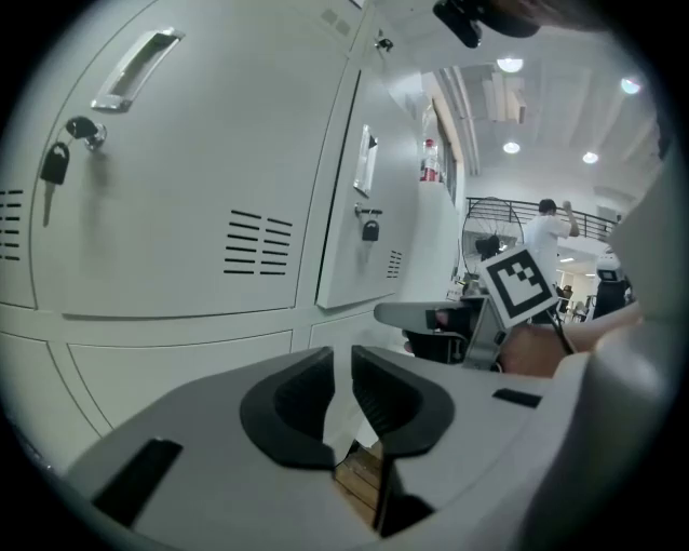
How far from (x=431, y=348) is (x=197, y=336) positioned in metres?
0.251

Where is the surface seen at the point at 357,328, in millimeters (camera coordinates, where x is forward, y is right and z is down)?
(316, 27, 107)

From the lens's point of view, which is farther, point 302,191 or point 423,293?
point 423,293

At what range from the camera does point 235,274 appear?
5.46 inches

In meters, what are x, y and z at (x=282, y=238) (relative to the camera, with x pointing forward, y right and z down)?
(0.166, -0.067, -0.040)

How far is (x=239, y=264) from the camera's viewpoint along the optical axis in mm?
139

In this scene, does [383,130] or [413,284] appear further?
[413,284]

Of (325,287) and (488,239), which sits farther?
(488,239)

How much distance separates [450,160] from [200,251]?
234.95 inches

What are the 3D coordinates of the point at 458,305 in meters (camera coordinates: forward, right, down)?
(0.143, 0.113, 0.030)

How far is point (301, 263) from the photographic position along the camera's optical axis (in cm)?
19.2

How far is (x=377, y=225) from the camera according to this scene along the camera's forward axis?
0.635ft

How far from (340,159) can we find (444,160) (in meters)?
4.930

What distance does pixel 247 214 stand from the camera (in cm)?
13.4

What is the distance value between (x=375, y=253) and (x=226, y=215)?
226 millimetres

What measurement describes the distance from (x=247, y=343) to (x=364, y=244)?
0.682ft

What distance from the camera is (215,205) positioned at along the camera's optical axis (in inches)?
4.36

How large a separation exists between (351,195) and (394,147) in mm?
195

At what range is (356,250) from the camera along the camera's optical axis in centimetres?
23.8

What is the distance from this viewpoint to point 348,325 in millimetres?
289

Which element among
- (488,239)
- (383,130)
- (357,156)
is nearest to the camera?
(357,156)

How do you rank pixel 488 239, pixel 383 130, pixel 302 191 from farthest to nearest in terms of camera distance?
pixel 488 239, pixel 383 130, pixel 302 191

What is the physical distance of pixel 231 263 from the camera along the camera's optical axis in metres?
0.133
